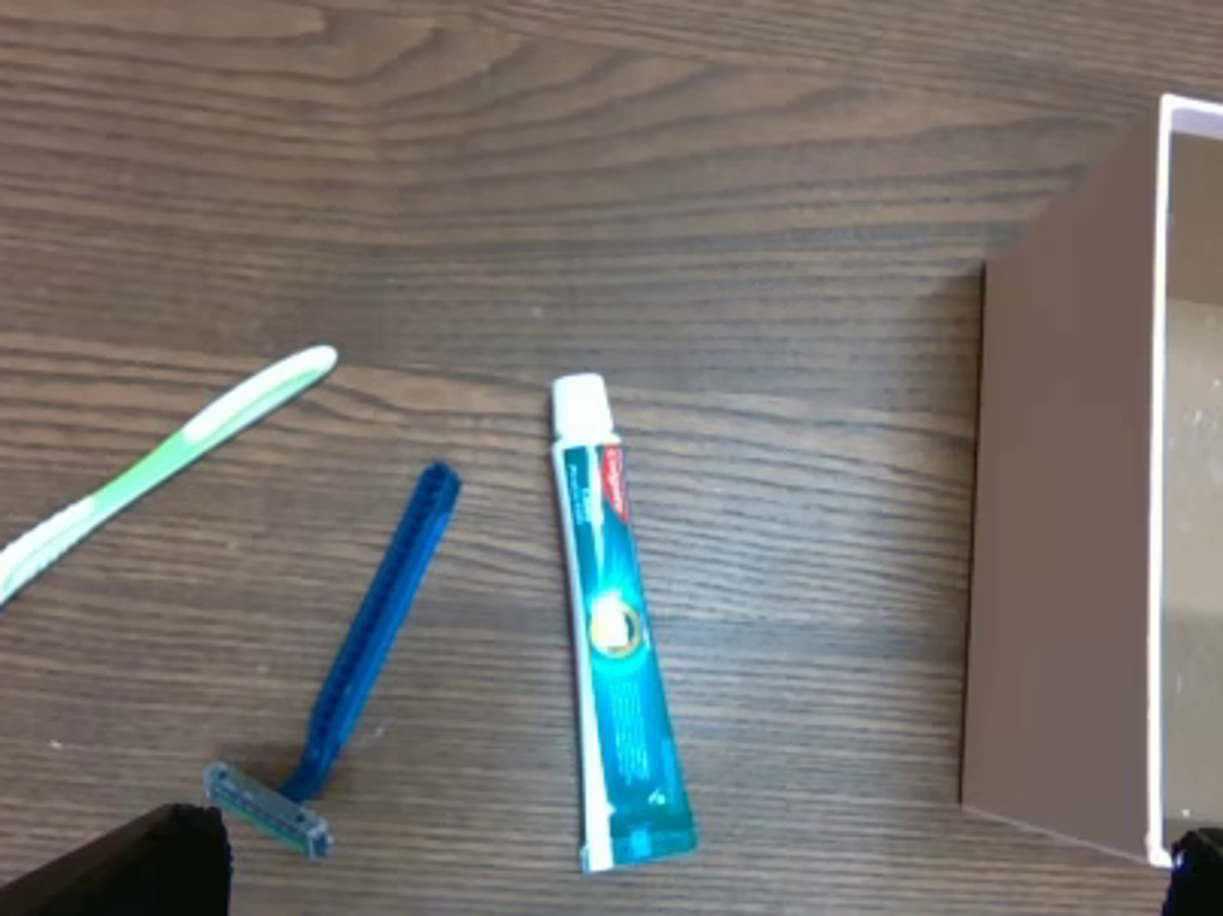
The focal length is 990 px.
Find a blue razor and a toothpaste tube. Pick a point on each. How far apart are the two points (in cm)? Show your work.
Blue razor: at (362, 662), depth ≈ 28.4 cm
Toothpaste tube: at (614, 665), depth ≈ 28.5 cm
Gap in the image plane ≈ 7.3 cm
Depth gap = 28.5 − 28.4 = 0.1 cm
Total distance = √(gap in the image plane² + depth gap²) = √(7.3² + 0.1²) = 7.3 cm
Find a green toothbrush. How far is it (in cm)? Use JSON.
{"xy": [25, 559], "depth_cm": 27.7}
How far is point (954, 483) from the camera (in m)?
0.327
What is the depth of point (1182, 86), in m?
0.368
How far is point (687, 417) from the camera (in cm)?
31.8
